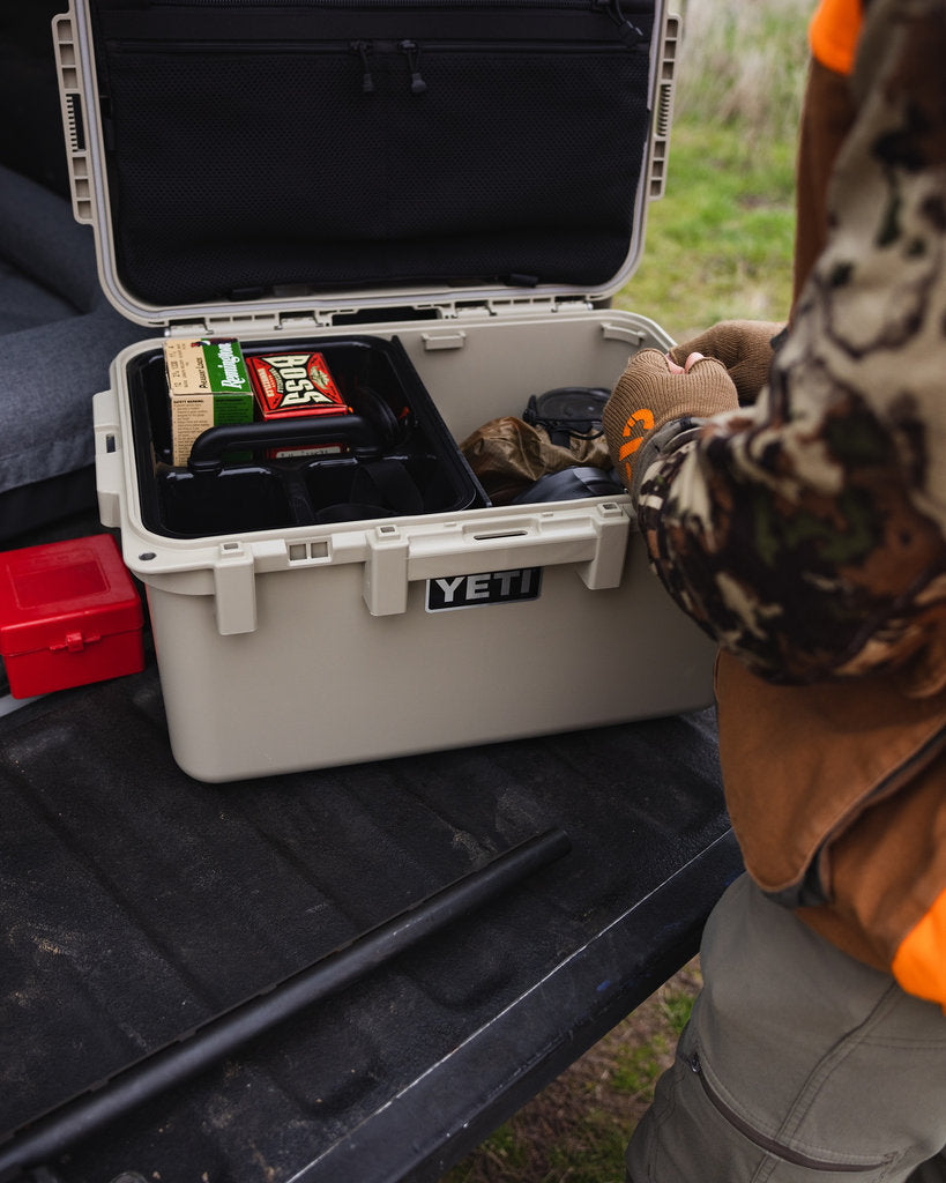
Prompt: Please report the distance between the lens and the spot at (178,649). (Unit: cm) No need to be exact.
Response: 137cm.

Prompt: please estimate depth for the black zipper seen at (773,1141)
(Unit: cm) No need to be exact.
Response: 122cm.

Prompt: which is deeper the case handle seen at (497,551) or the spot at (161,281)
Response: The spot at (161,281).

Prompt: Say how far the black removable tray seen at (304,482) is from the case side handle seen at (73,116). (Unit: cm) No need to be exact.
Response: 39cm.

Prompt: The black removable tray vs the brown knit glove seen at (660,402), which is nearer the lens?
Response: The brown knit glove.

